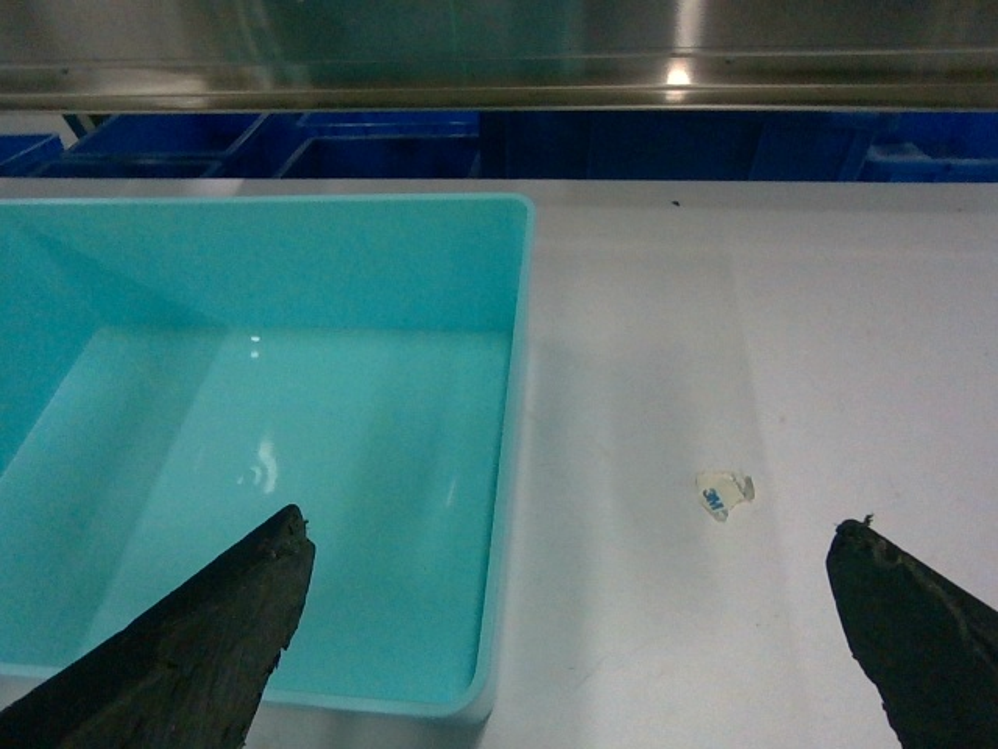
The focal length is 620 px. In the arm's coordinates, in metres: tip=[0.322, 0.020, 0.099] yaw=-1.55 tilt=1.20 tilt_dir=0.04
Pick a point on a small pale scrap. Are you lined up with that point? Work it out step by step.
Small pale scrap: pixel (722, 490)
Spot straight below the gripper: (566, 741)
Error right in the image ≈ 0.084 m
Error up in the image ≈ 0.113 m
Image right, in the arm's axes = (cos(yaw), sin(yaw)) = (cos(-1.55), sin(-1.55)) = (0.021, -1.000)
Image up, in the arm's axes = (-sin(yaw), cos(yaw)) = (1.000, 0.021)
Move = error right × image right + error up × image up = 0.084 × (0.021, -1.000) + 0.113 × (1.000, 0.021) = (0.115, -0.082) m
Goal = tip + move = (0.322, 0.020) + (0.115, -0.082) = (0.437, -0.062) m
Length of the move = √(0.115² + (-0.082)²) = 0.141 m
Lined up (within 0.02 m)? 0.141 ≥ 0.02, so no
